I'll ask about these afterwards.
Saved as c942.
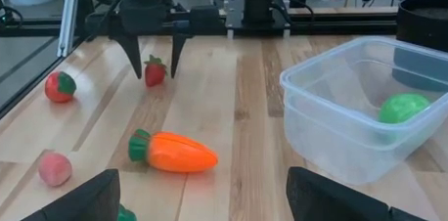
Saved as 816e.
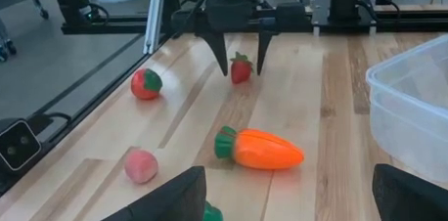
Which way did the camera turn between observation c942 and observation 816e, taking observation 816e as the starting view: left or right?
right

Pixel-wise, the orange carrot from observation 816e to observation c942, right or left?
left

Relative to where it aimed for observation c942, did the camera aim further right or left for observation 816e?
left

